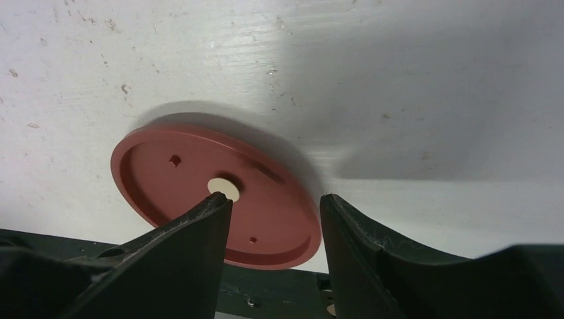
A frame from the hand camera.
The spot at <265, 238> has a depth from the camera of twenty-two centimetres.
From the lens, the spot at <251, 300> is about thirty-two centimetres away.
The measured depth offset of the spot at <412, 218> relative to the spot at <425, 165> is three centimetres.
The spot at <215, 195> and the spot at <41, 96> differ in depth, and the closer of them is the spot at <215, 195>.
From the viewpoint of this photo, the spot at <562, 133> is eleven centimetres away.
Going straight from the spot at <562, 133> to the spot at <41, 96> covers twenty-seven centimetres.
